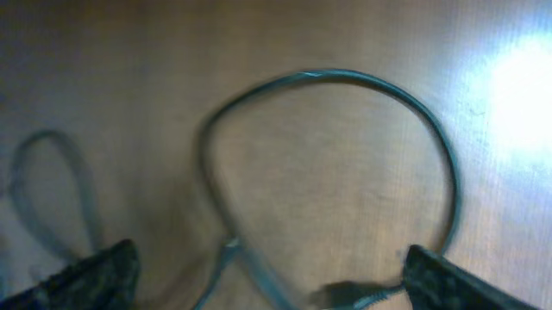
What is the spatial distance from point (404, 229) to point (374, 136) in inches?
2.80

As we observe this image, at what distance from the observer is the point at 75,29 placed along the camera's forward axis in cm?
29.8

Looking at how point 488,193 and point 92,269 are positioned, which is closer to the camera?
point 92,269

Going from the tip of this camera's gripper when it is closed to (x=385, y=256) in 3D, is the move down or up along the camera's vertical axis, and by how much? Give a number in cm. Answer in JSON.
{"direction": "down", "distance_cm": 4.1}

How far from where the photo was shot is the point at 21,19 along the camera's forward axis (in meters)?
0.323

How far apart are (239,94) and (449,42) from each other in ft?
0.525

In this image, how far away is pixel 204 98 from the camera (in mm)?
250

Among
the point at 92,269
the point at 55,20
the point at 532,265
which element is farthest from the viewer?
the point at 55,20

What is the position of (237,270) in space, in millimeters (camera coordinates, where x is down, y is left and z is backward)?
(102, 31, -244)

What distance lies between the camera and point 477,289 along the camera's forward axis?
0.064 m

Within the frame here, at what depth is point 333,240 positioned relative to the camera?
8.58 inches

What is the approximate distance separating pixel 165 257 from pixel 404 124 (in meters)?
0.241

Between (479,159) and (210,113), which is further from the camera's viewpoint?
(210,113)

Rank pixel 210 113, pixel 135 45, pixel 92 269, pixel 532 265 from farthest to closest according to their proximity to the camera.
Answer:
pixel 135 45, pixel 210 113, pixel 532 265, pixel 92 269

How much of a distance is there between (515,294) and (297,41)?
0.233m

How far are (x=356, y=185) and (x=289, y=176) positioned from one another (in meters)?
0.053

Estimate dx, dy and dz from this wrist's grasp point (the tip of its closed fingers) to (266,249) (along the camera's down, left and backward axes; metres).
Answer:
(0.045, 0.005, -0.140)

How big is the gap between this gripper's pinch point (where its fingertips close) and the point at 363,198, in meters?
0.134

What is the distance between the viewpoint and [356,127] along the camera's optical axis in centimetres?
21.1

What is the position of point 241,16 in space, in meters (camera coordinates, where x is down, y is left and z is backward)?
(-0.117, 0.028, -0.238)

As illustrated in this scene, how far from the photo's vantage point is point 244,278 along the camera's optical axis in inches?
9.52

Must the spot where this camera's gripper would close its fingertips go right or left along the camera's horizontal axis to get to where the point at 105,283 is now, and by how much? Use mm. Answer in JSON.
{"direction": "left", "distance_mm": 46}

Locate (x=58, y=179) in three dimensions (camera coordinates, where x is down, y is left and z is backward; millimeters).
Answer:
(28, 242, -311)

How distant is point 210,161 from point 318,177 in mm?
97

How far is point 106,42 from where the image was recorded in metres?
0.284

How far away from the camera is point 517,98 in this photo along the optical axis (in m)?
0.180

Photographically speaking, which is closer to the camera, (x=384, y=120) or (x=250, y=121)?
(x=384, y=120)
